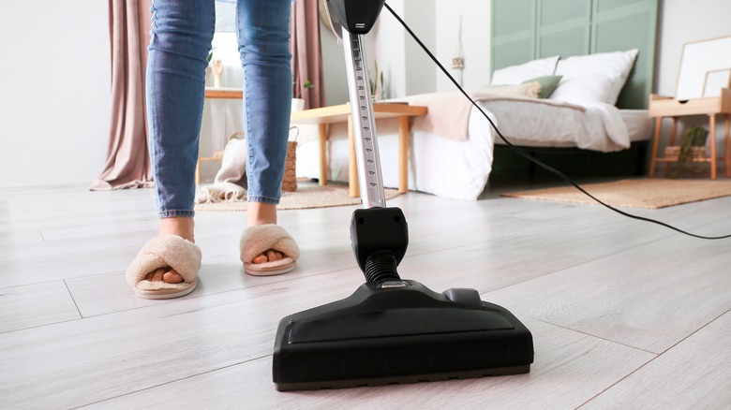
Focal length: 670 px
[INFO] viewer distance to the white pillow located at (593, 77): 3.54 meters.
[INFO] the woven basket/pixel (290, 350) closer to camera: Pixel (290, 350).
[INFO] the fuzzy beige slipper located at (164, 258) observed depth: 1.16 meters.
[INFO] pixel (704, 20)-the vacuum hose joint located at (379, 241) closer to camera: The vacuum hose joint located at (379, 241).
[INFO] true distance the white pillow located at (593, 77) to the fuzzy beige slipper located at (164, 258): 2.95 meters.
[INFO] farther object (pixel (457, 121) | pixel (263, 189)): Pixel (457, 121).
